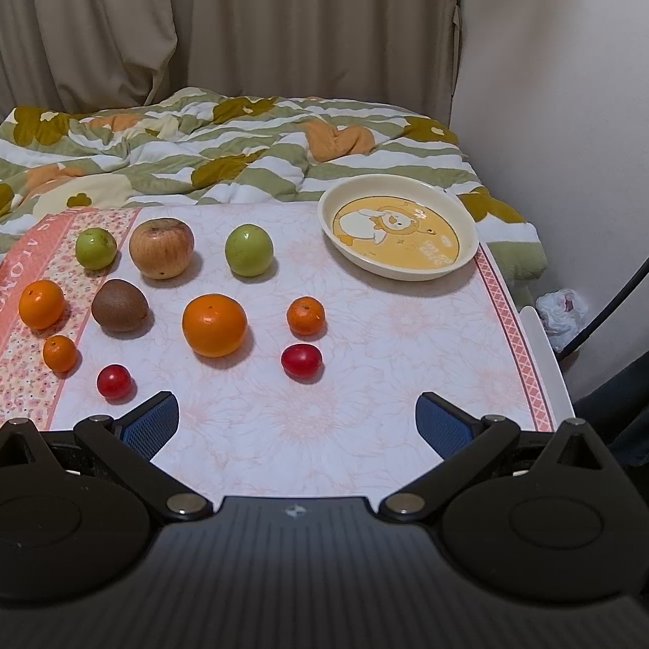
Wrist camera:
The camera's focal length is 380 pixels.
How wide is the cherry tomato, for grasping purposes? Answer: roughly 3.5 centimetres
The cherry tomato and the plate: which one is nearer to the camera? Answer: The cherry tomato is nearer the lens.
What distance is there between the worktop at pixel (390, 379) and the cherry tomato at pixel (300, 360)? Answer: Just about 8.5 centimetres.
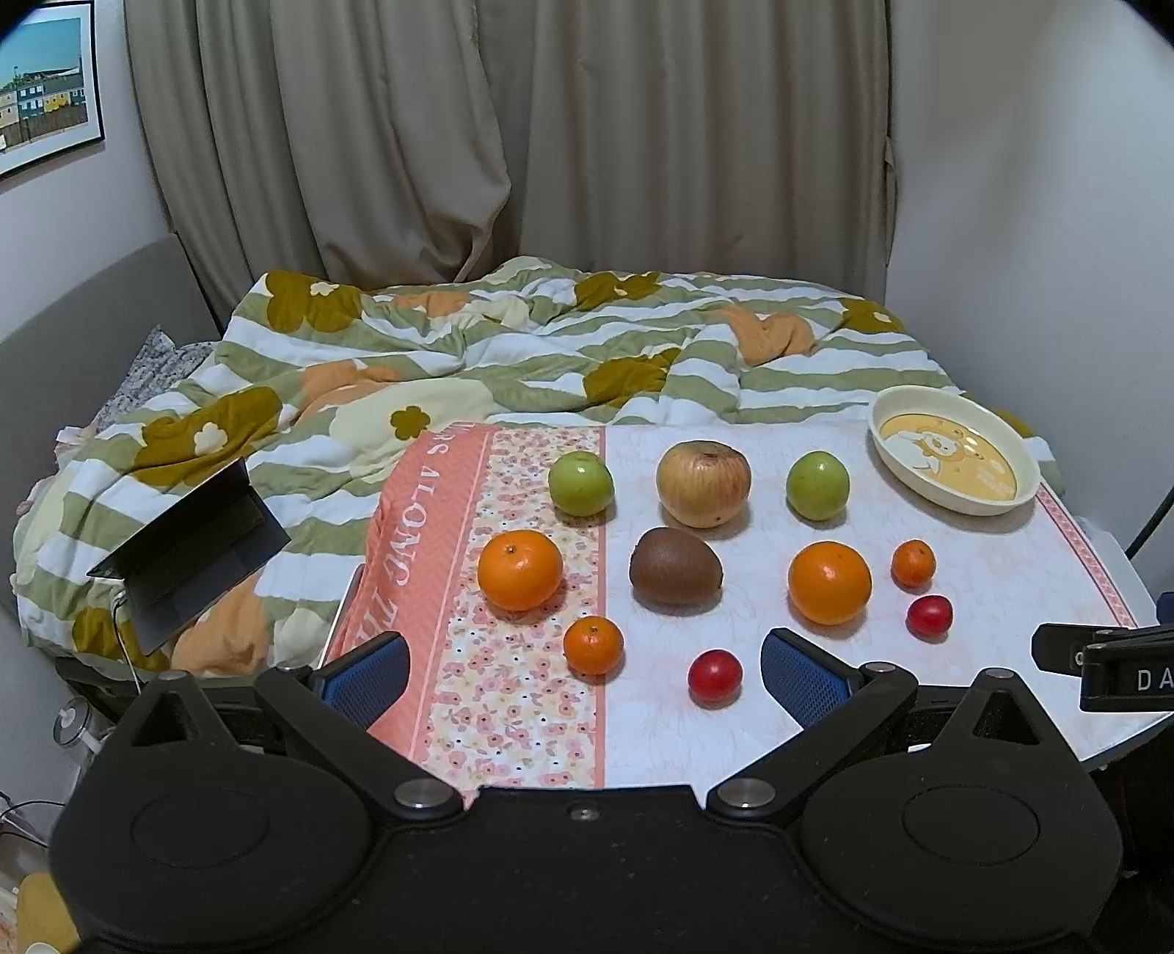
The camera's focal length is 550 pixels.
How wide is the mandarin, for grasping purposes? Answer: roughly 3.6 centimetres
The mandarin and the rumpled striped quilt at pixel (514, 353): which one is nearer to the camera? Answer: The mandarin is nearer the lens.
What distance is there between the dark laptop at pixel (191, 558) and the rumpled striped quilt? Answer: Just about 69.5 centimetres.
